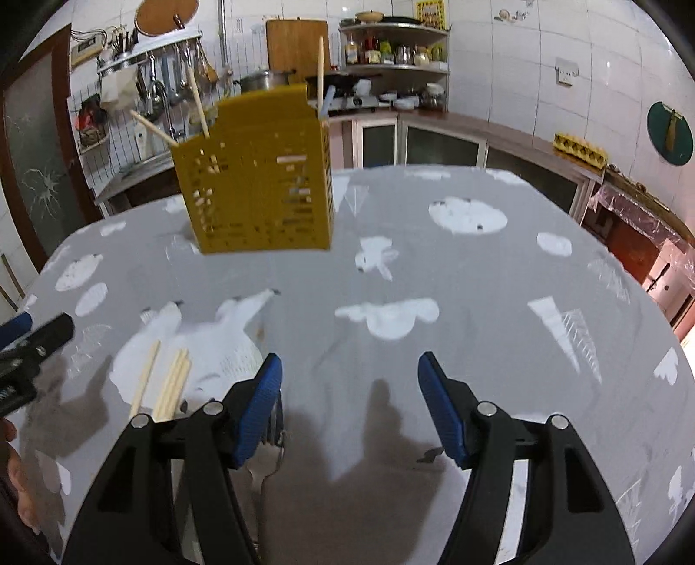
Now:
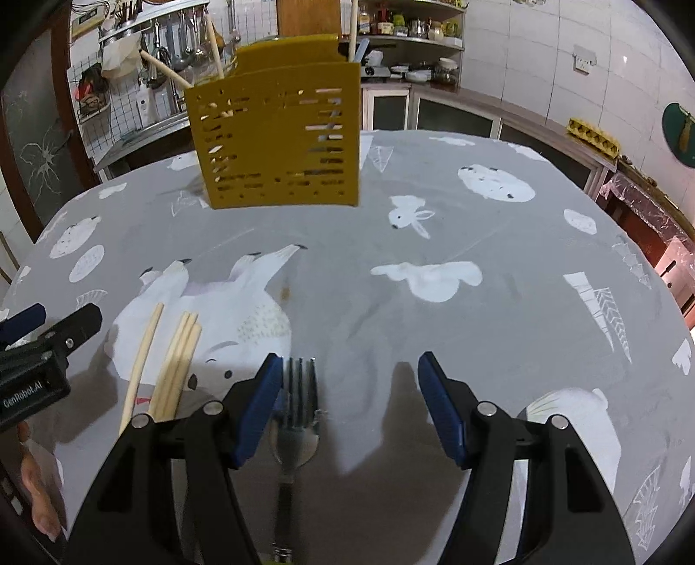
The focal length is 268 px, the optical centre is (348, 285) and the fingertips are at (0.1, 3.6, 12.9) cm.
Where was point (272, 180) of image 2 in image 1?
[252, 229]
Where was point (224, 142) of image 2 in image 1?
[208, 195]
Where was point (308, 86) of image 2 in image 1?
[280, 143]
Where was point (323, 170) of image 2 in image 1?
[296, 220]
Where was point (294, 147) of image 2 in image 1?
[270, 199]
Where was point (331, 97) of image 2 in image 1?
[300, 153]
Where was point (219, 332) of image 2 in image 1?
[205, 366]
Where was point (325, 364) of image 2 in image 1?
[290, 394]
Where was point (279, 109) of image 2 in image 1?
[255, 164]
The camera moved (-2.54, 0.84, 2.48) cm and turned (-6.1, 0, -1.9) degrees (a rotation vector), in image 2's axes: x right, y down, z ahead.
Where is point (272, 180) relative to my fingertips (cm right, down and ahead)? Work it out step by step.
Same point in image 1: (252, 229)
Lens distortion: small
With the camera's turn undone = (252, 229) rotated by (6.1, 0, 1.9) degrees = (252, 195)
Disparity in x = 252 - 272 = -20 px
Pixels from centre = 252 - 348 = -96 px
Depth = (focal length * move right - pixels from centre * move ahead) / disparity = (268 * (-2.54) - (-96) * 2.48) / (-20) = (-680.72 - (-238.08)) / (-20) = -442.64 / (-20) = 22.1 cm
Right of the camera ~ -6.9 cm
Down from the camera ~ -9.4 cm
Offset = (right, down, depth) - fingertips = (-6.9, -9.4, 22.1) - (0.1, 3.6, 12.9) = (-7.0, -13.0, 9.2) cm
Between the fingers? no
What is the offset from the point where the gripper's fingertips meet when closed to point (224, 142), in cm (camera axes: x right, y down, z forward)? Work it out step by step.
Same point in image 1: (208, 195)
Lens distortion: noticeable, but triangulation still works here
With the camera's turn undone = (208, 195) rotated by (6.1, 0, 1.9) degrees = (206, 157)
Disparity in x = 206 - 224 = -18 px
Pixels from centre = 206 - 348 = -142 px
Depth = (focal length * move right - pixels from centre * move ahead) / disparity = (268 * (-2.54) - (-142) * 2.48) / (-18) = (-680.72 - (-352.16)) / (-18) = -328.56 / (-18) = 18.3 cm
Right of the camera ~ -10.4 cm
Down from the camera ~ -11.9 cm
Offset = (right, down, depth) - fingertips = (-10.4, -11.9, 18.3) - (0.1, 3.6, 12.9) = (-10.5, -15.5, 5.4) cm
Between the fingers? no
